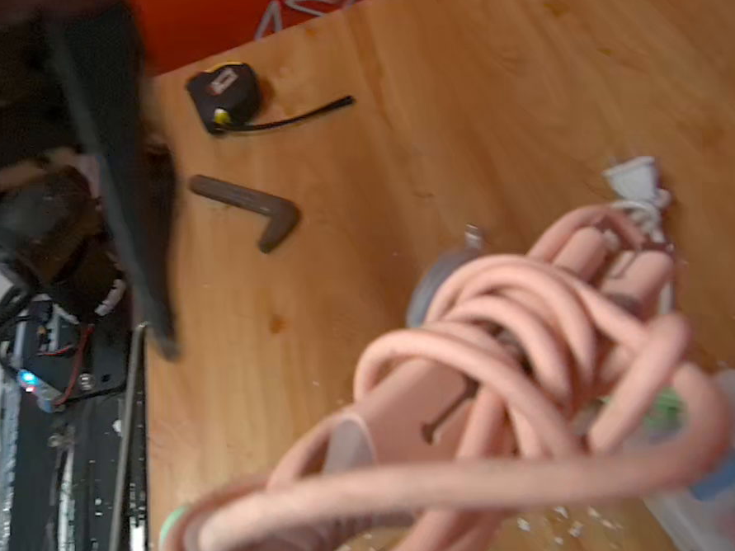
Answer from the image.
Input: What distance separates the tape measure near column 225, row 96 from the camera? (Unit: centimeters) Digits only.
Output: 54.5
Input: How far is pixel column 129, row 519 away from pixel column 593, row 77? (Unit: centimeters) Digits only.
Output: 51.2
Input: depth of pixel column 217, row 266
(Unit: centimeters) Digits only.
Output: 48.3
Input: distance camera pixel column 593, row 77
(Unit: centimeters) Digits only.
Output: 54.0
Input: How far into the scene is pixel column 374, row 221, counting from the camera? (Unit: centimeters) Digits only.
Output: 48.9
Input: Please report the distance between the lens and pixel column 335, row 242. (Unit: centimeters) Digits only.
Output: 48.3
Input: How far is the tape measure near column 225, row 96 from pixel column 217, row 266? (Unit: centimeters) Digits only.
Output: 17.3
Input: 23 centimetres: is pixel column 713, row 336 farther than that from the camera? (yes/no)
Output: Yes.
